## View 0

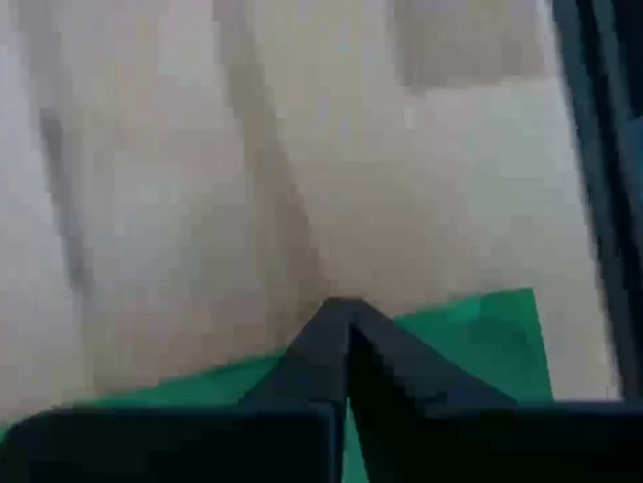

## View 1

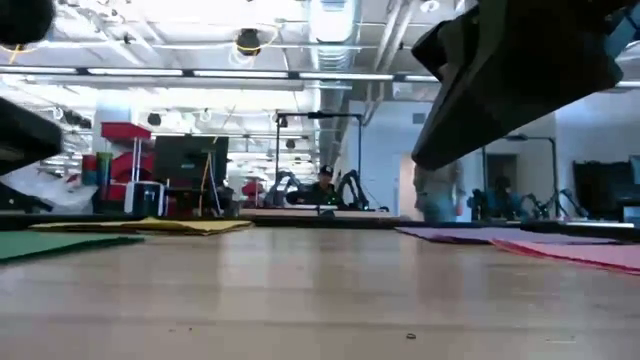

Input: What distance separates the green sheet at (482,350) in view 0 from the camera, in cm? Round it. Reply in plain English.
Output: The green sheet at (482,350) in view 0 has a depth from the camera of 12 centimetres.
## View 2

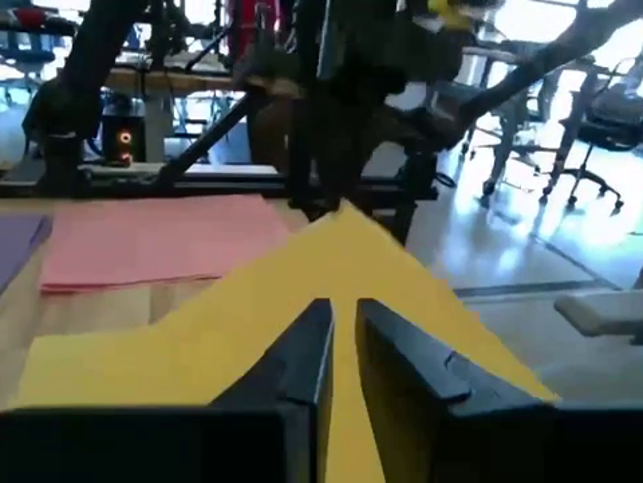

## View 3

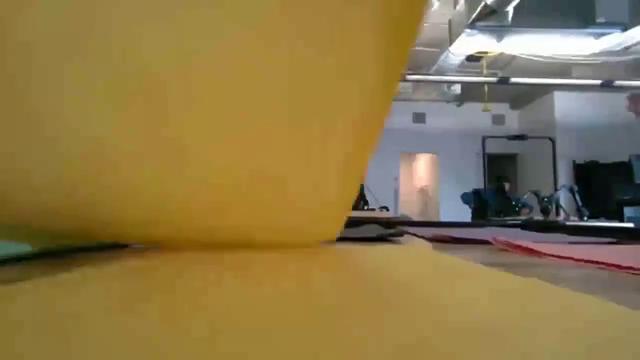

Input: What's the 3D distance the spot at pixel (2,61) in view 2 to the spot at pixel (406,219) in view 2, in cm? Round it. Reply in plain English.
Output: A string stretched from the spot at pixel (2,61) in view 2 to the spot at pixel (406,219) in view 2 would measure 508 centimetres.
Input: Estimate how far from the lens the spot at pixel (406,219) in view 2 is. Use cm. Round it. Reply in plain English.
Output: The camera depth at the spot at pixel (406,219) in view 2 is 84 centimetres.
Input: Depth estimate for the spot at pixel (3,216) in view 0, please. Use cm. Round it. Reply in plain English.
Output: From where the picture was taken, the spot at pixel (3,216) in view 0 is about 9 centimetres away.
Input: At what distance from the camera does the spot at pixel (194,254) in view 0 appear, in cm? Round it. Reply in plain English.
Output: The distance between the lens and the spot at pixel (194,254) in view 0 is 10 centimetres.
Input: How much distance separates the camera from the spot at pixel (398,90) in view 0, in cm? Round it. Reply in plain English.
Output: The camera's distance to the spot at pixel (398,90) in view 0 comes out to 11 centimetres.
